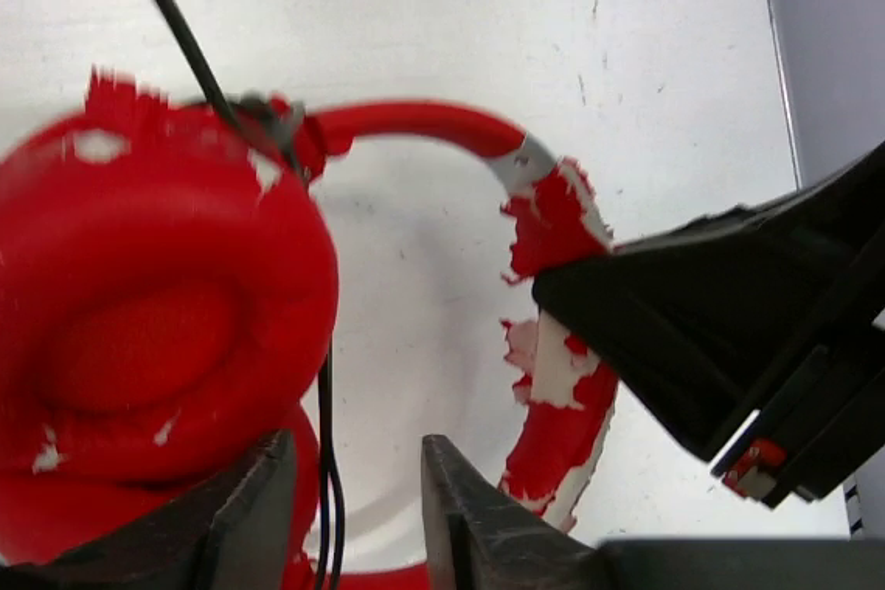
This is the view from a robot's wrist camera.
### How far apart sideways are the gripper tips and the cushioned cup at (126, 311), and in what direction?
left by 4.2 cm

